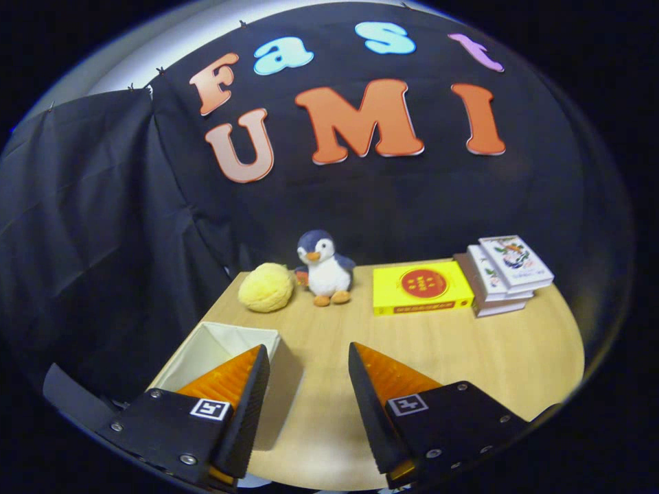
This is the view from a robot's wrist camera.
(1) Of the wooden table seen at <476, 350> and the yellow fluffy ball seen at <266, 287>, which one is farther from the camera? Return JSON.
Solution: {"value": "yellow fluffy ball"}
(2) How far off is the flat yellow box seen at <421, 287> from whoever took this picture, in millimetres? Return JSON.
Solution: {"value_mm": 522}
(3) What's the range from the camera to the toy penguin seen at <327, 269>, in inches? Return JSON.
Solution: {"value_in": 22.7}
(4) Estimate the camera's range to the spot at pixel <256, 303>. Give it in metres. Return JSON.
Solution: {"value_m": 0.563}
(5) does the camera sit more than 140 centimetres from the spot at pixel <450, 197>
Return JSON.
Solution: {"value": false}
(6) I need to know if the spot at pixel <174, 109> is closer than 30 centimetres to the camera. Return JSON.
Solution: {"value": false}
